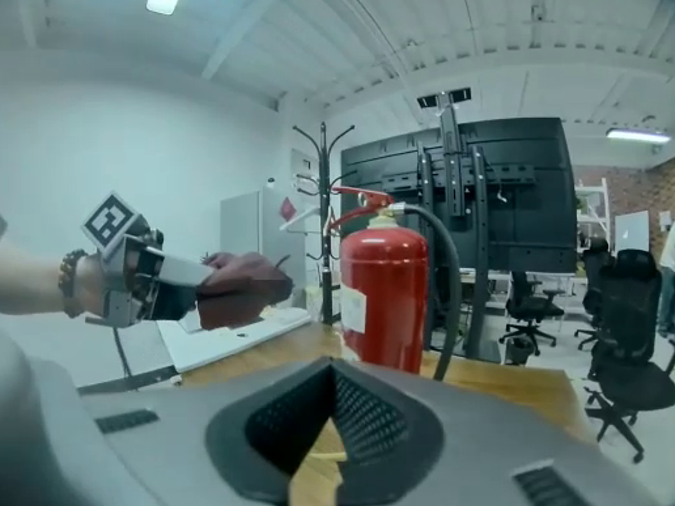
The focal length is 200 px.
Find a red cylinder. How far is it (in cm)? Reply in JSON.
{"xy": [383, 262], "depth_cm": 22.8}
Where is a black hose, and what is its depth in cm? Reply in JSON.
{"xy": [451, 324], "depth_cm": 22.2}
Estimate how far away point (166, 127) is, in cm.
117.8
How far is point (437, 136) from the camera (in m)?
0.824
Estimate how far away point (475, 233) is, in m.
0.720
